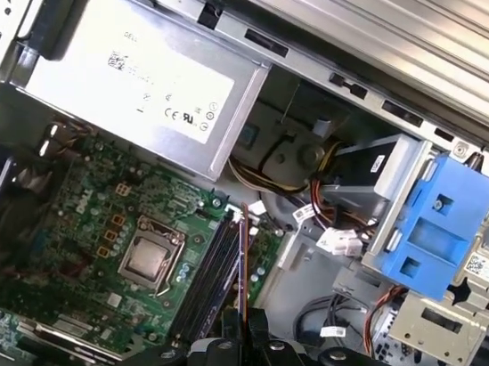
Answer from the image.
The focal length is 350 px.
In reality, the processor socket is 5.0 cm wide.
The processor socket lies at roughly 36.2 cm from the camera.
